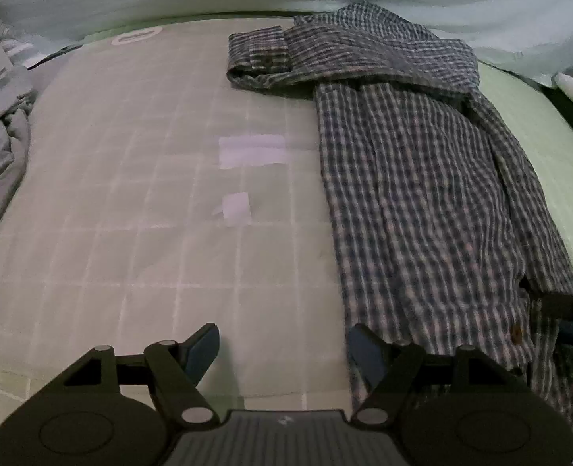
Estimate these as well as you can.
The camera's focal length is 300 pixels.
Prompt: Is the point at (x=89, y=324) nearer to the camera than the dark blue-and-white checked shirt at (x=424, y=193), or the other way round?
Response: the point at (x=89, y=324)

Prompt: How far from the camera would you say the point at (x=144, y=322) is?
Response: 165mm

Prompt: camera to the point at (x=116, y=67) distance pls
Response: 348mm

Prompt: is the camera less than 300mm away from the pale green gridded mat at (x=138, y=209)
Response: yes

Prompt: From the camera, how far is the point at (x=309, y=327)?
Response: 174mm

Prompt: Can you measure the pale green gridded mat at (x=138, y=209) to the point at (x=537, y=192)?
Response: 360mm

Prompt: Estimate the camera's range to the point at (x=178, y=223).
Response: 207mm

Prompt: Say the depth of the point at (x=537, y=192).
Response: 207mm

